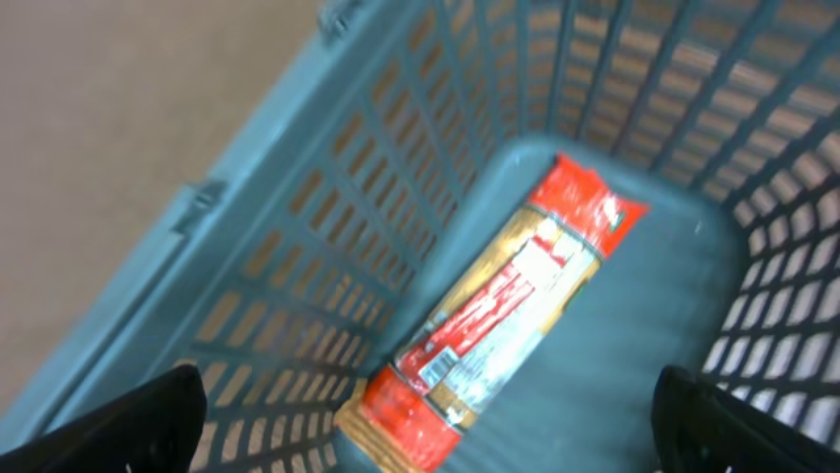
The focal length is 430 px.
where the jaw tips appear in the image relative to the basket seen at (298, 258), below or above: below
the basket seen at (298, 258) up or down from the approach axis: down
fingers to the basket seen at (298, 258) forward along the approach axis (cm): 13.3
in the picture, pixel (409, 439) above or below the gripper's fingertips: below
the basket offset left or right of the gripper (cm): left by 6.7
